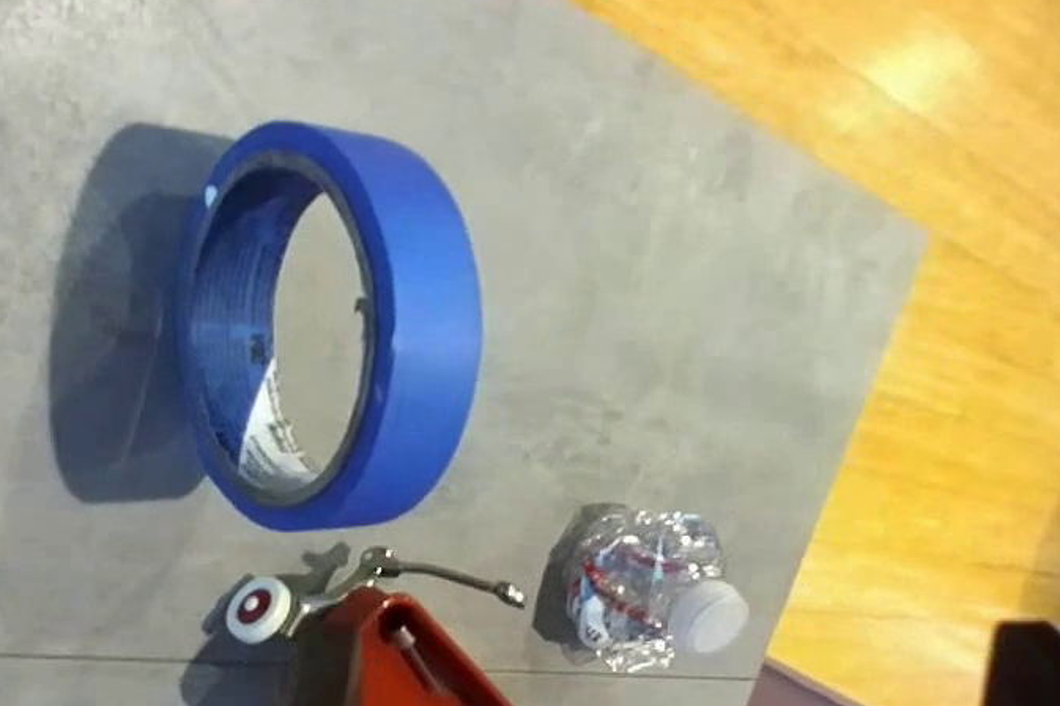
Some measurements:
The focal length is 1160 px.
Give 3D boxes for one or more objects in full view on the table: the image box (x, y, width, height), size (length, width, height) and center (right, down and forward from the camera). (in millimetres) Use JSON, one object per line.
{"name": "blue tape roll", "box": [172, 121, 310, 410], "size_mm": [91, 29, 93], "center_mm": [-55, -6, 278]}

